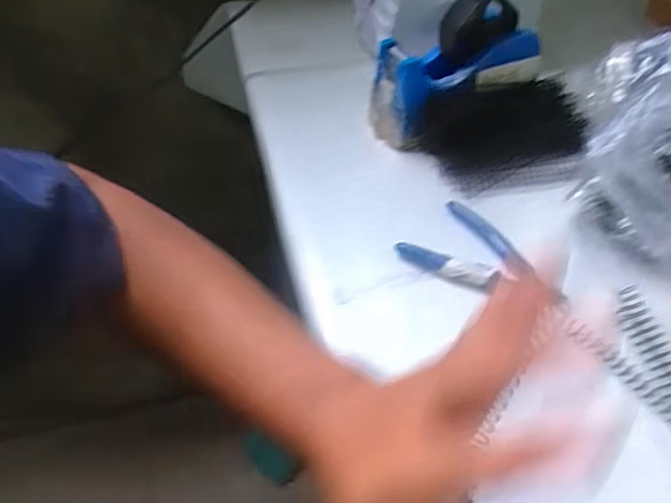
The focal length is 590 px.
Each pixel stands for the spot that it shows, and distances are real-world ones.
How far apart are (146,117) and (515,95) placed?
0.663m

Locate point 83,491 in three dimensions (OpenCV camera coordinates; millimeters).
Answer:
(-447, 425, 1127)

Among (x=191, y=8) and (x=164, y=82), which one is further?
(x=164, y=82)

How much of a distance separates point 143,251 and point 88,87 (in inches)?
29.51

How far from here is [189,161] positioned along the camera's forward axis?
103.1 centimetres

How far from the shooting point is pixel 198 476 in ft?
3.820

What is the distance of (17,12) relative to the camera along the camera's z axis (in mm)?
845

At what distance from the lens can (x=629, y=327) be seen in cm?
39.3

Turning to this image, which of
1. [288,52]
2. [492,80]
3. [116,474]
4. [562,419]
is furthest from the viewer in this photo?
[116,474]

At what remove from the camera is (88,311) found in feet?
0.918

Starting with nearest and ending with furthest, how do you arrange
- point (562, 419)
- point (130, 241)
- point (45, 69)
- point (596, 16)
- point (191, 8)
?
point (130, 241), point (562, 419), point (596, 16), point (191, 8), point (45, 69)

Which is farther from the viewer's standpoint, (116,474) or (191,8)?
(116,474)

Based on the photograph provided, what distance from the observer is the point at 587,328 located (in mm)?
392

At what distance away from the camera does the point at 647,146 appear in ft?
1.423

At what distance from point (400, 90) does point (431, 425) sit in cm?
36.0

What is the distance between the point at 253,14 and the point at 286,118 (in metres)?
0.135

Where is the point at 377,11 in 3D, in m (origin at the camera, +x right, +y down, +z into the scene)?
(0.044, -0.250, 0.595)

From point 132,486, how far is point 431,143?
0.932m

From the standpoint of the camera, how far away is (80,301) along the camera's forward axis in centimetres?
27.9

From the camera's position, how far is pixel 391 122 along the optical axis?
1.729 feet

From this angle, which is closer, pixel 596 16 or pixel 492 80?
pixel 492 80

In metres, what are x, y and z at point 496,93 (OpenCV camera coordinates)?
(0.150, -0.147, 0.527)
